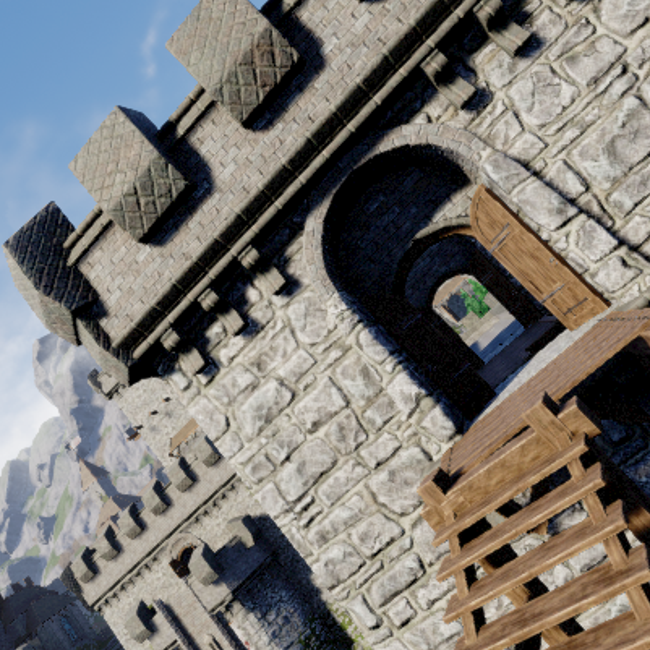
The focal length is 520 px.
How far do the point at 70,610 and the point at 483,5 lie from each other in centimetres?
8770

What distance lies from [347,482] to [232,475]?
103 feet

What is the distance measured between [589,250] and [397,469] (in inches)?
165

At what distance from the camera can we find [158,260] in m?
8.70

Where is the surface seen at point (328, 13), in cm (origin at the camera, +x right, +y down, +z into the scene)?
(3, -475, 792)

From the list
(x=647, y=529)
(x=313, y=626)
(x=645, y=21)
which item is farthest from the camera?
(x=313, y=626)

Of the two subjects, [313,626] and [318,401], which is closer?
[318,401]

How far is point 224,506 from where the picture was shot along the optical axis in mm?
38195

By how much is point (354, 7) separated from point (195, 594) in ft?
119

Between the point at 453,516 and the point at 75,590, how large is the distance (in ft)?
150

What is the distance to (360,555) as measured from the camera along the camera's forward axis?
8.27 metres

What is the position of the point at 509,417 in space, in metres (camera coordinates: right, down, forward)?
(2.22, 1.11, 6.35)

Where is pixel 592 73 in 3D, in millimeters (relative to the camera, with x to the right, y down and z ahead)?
(3725, -3518, 7409)

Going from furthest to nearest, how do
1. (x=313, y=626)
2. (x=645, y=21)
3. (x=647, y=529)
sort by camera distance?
(x=313, y=626)
(x=645, y=21)
(x=647, y=529)

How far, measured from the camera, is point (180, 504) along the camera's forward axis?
38.8 meters

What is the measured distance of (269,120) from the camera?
8171mm

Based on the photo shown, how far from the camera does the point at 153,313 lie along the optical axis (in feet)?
28.7

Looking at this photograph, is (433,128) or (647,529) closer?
(647,529)

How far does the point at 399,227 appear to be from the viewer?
30.2ft

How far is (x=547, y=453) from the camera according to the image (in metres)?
4.94

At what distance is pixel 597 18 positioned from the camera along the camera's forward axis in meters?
7.39

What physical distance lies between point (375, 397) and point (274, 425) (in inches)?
70.0
